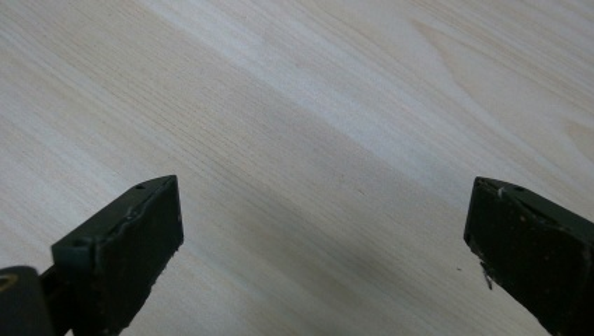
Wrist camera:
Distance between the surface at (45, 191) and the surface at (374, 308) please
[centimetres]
~15 centimetres
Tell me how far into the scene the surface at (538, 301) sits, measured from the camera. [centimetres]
~7 centimetres
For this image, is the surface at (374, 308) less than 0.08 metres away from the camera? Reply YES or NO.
NO
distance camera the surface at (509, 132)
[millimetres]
~144 millimetres
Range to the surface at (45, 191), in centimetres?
~13 centimetres
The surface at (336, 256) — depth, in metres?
~0.13 metres
